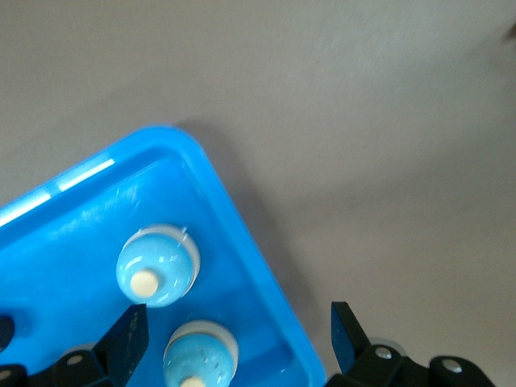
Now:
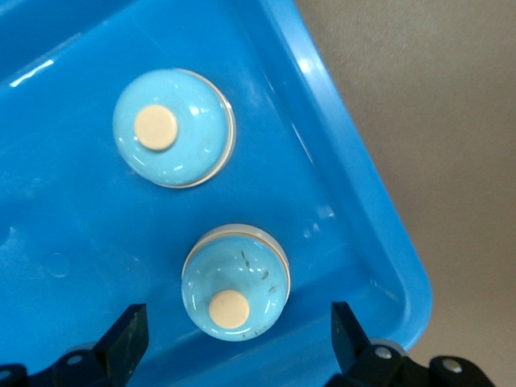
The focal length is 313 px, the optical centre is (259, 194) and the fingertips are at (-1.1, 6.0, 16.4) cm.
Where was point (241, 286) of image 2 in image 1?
[200, 374]
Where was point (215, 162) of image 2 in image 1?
[185, 289]
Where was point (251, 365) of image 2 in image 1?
out of view
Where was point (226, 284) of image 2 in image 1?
[190, 372]
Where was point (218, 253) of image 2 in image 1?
[186, 349]
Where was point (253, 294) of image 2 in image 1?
[208, 379]
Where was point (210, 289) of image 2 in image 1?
[180, 374]
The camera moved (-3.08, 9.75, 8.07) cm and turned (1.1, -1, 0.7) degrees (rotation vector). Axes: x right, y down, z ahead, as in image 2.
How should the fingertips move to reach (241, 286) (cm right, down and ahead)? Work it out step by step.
In image 1: (200, 374)
Lens distortion: small
With the camera's turn undone = (200, 374) rotated by (-1.1, 1, -0.7) degrees = (207, 382)
Shift in y = 382 - 286 = 96 px
Pixels from centre = 382 - 194 = 188 px
Depth = (focal length * move down - pixels from centre * move ahead) / shift = (313 * 9.75 - 188 * 8.07) / 96 = (3051.75 - 1517.16) / 96 = 1534.59 / 96 = 16.0 cm
Right of the camera = (x - centre x) * depth / focal length = (241 - 259) * 16.0 / 313 = -0.9 cm
Down from the camera = (y - centre y) * depth / focal length = (286 - 194) * 16.0 / 313 = 4.7 cm
Offset = (right, down, depth) - fingertips = (-0.9, 4.7, 16.0) - (-1.1, 6.0, 16.4) = (0.2, -1.3, -0.4) cm
Would the fingertips close on that exact spot? maybe
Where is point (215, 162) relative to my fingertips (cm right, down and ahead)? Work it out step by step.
In image 1: (185, 289)
Lens distortion: small
With the camera's turn undone = (185, 289) rotated by (-1.1, 1, -0.7) degrees = (192, 296)
Shift in y = 296 - 162 = 134 px
Pixels from centre = 296 - 194 = 102 px
Depth = (focal length * move down - pixels from centre * move ahead) / shift = (313 * 9.75 - 102 * 8.07) / 134 = (3051.75 - 823.14) / 134 = 2228.61 / 134 = 16.6 cm
Right of the camera = (x - centre x) * depth / focal length = (215 - 259) * 16.6 / 313 = -2.3 cm
Down from the camera = (y - centre y) * depth / focal length = (162 - 194) * 16.6 / 313 = -1.7 cm
Offset = (right, down, depth) - fingertips = (-2.3, -1.7, 16.6) - (-1.1, 6.0, 16.4) = (-1.2, -7.7, 0.2) cm
Would the fingertips close on that exact spot? no
